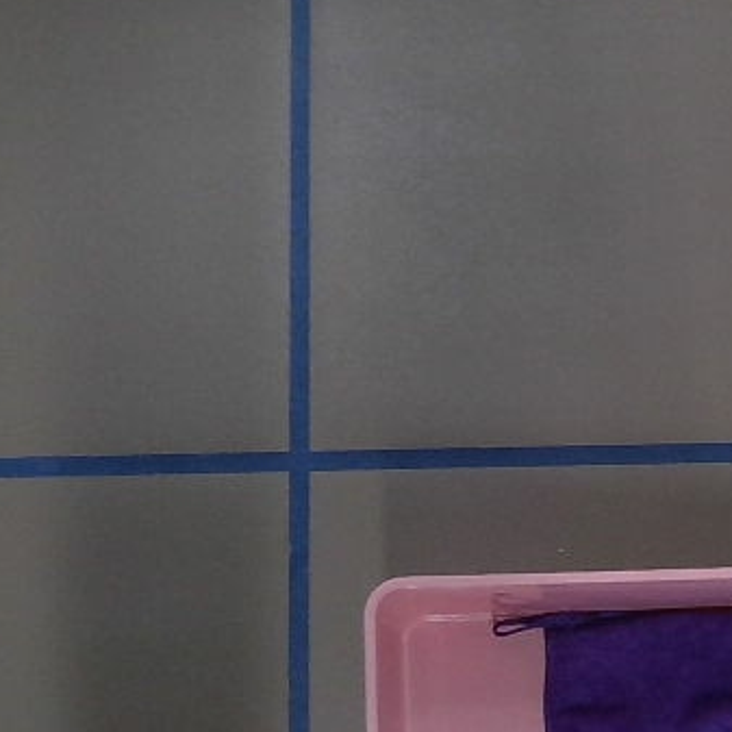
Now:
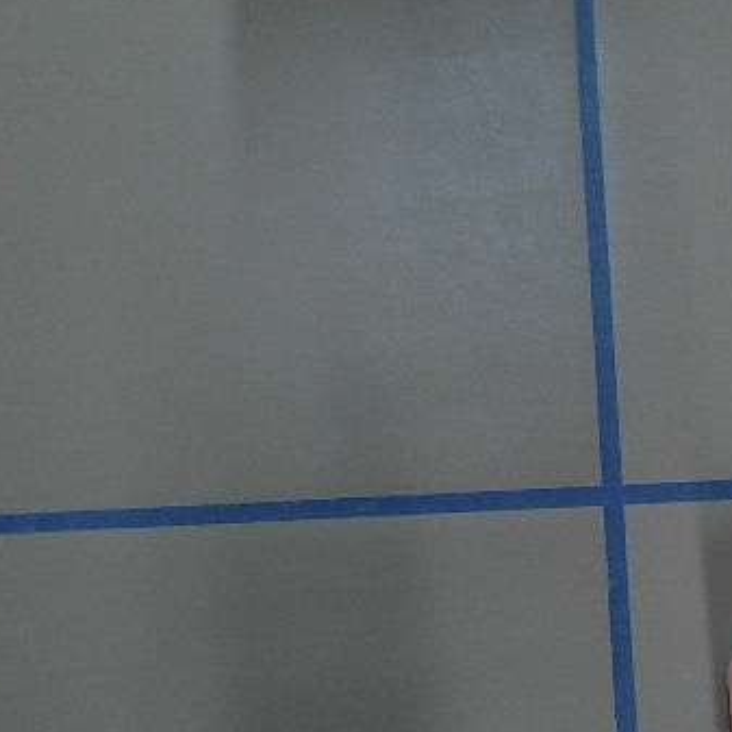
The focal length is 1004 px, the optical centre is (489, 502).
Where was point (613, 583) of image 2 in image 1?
[293, 548]
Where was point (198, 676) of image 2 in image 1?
out of view
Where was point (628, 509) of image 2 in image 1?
[314, 475]
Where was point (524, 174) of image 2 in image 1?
[229, 142]
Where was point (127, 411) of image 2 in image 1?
out of view
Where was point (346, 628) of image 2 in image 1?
[18, 590]
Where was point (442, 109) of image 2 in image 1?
[150, 73]
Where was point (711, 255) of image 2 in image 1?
[410, 229]
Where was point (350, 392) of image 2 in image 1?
[38, 351]
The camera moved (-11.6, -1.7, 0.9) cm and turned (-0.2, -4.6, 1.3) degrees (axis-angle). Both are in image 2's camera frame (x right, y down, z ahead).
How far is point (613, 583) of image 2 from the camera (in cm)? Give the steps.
Same point in image 1: (293, 548)
Lens distortion: small
With the camera's turn undone = (293, 548) rotated by (0.2, 4.6, -1.3) degrees = (377, 547)
Parallax in x = 377 - 613 = -236 px
Pixels from centre = 377 - 489 = -112 px
Depth = (focal length × move right - pixels from centre × move ahead) / parallax = (1004 × (-11.6) - (-112) × 0.9) / (-236) = (-11646.4 - (-100.8)) / (-236) = -11545.6 / (-236) = 48.9 cm
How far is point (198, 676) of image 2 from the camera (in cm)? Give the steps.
Same point in image 1: out of view, so can't triangulate
Estimated depth ≈ 48.7 cm
